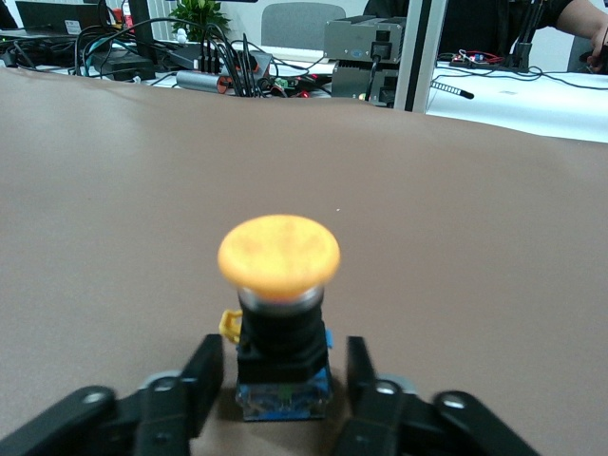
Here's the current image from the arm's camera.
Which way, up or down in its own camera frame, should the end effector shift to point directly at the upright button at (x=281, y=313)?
up
